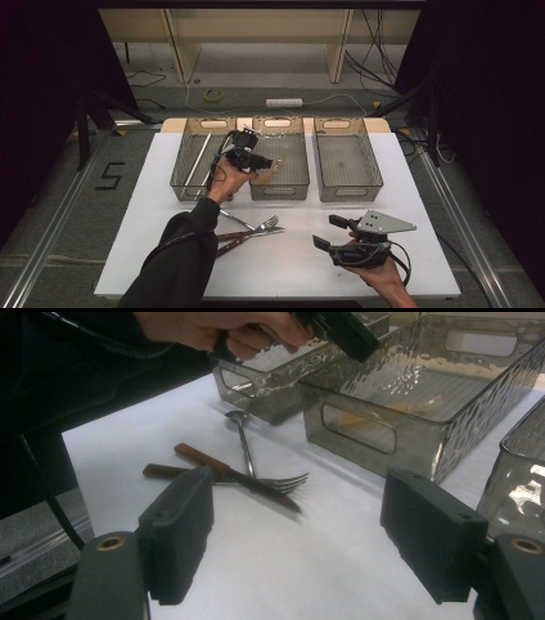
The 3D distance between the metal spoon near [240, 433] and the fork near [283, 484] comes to 11cm.
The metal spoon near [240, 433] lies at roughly 36cm from the camera.
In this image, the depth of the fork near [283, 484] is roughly 28cm.
